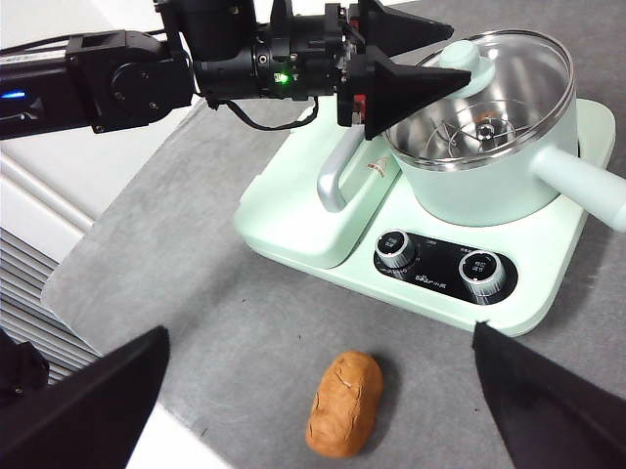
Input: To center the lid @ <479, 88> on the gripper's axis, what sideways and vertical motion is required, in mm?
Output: 123 right, 52 up
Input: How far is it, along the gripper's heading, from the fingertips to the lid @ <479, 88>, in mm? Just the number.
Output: 259
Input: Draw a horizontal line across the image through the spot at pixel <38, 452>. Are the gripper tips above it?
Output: yes
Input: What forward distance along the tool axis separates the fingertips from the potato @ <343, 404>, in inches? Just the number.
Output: 8
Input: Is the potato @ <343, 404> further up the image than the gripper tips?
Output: no
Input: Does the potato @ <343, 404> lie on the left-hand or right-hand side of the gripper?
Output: right
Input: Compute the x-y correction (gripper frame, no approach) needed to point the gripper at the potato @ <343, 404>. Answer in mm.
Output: 19 right, 198 down
